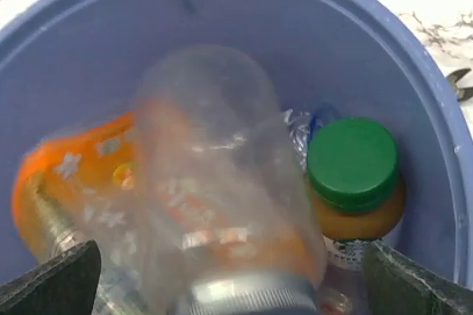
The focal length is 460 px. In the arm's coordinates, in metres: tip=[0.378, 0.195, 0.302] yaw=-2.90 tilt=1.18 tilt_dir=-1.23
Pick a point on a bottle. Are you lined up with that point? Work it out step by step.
Bottle: pixel (234, 253)
Spot straight below the gripper: (237, 258)
Offset right in the image ~ -0.002 m
Offset up in the image ~ 0.001 m
Image right, in the arm's axes = (cos(yaw), sin(yaw)) = (cos(-2.90), sin(-2.90)) = (-0.971, -0.239)
Image up, in the arm's axes = (-sin(yaw), cos(yaw)) = (0.239, -0.971)
Move = offset right * image right + offset up * image up = -0.002 * (-0.971, -0.239) + 0.001 * (0.239, -0.971) = (0.002, 0.000) m
Target = tip + move = (0.378, 0.195) + (0.002, 0.000) = (0.380, 0.195) m
Length of the move = sqrt(0.002**2 + 0.000**2) = 0.002 m
Lined up (within 0.02 m)? 0.002 < 0.02, so yes
